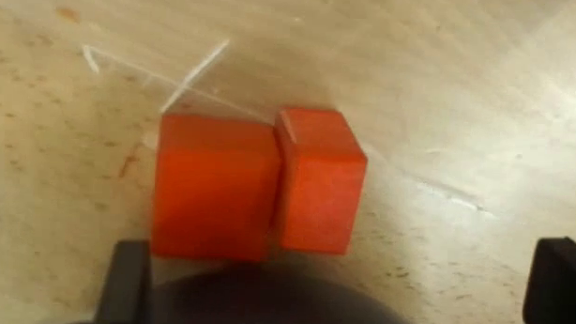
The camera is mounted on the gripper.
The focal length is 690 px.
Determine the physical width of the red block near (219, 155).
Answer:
0.033 meters
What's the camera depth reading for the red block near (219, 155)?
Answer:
0.180 meters
